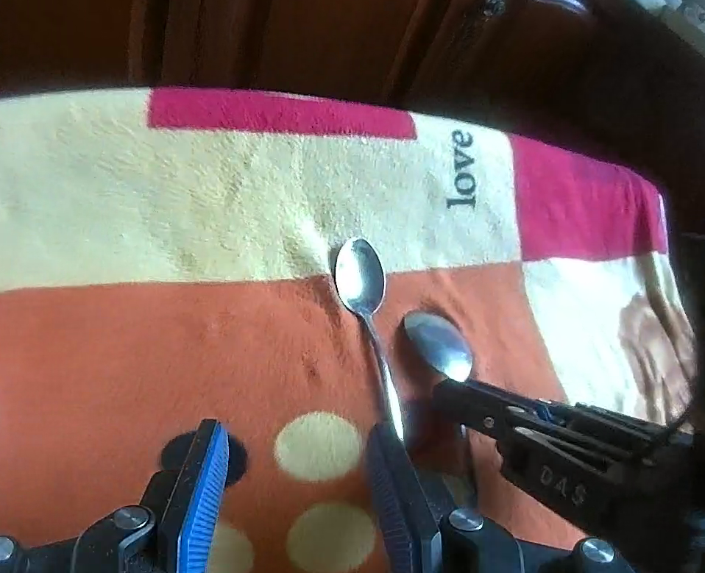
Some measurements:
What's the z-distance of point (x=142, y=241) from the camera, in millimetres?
210 millimetres.
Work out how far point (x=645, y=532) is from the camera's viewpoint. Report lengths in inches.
3.9 inches.
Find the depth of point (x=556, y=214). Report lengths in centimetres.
33.0 centimetres.
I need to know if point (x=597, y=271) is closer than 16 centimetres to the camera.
No.
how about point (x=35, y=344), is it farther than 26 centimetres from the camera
No.
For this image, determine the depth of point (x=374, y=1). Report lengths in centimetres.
56.7 centimetres.
